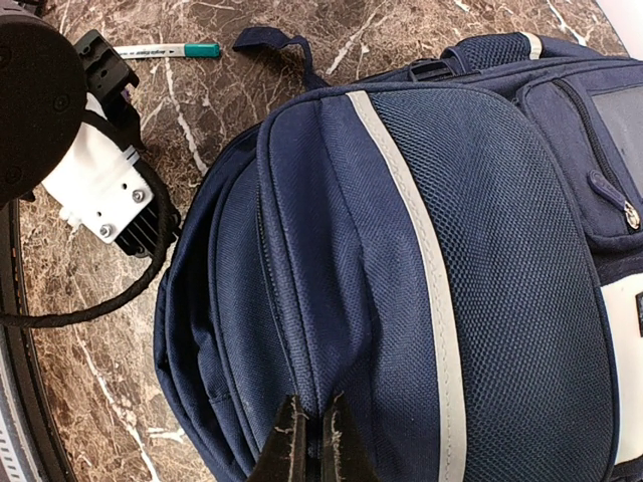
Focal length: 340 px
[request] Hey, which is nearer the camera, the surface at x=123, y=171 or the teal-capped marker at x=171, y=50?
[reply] the surface at x=123, y=171
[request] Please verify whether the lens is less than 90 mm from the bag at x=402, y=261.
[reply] no
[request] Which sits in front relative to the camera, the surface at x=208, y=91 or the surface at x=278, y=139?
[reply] the surface at x=278, y=139
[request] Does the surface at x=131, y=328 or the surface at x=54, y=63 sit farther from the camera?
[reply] the surface at x=131, y=328
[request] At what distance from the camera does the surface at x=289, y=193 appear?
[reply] approximately 117 mm
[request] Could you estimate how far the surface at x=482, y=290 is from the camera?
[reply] approximately 119 mm
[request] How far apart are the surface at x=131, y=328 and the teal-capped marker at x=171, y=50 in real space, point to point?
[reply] approximately 241 mm
